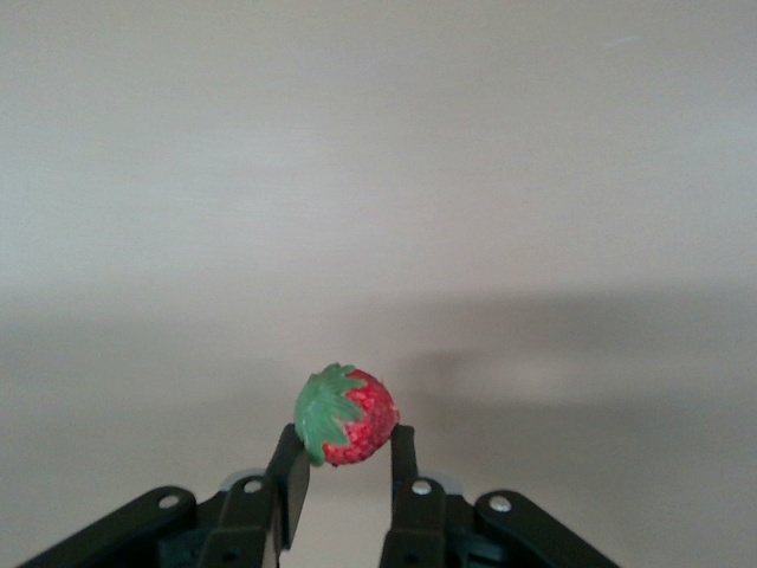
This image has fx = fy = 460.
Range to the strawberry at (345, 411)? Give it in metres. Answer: 0.138 metres
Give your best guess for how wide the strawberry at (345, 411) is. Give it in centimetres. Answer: 3.1 centimetres
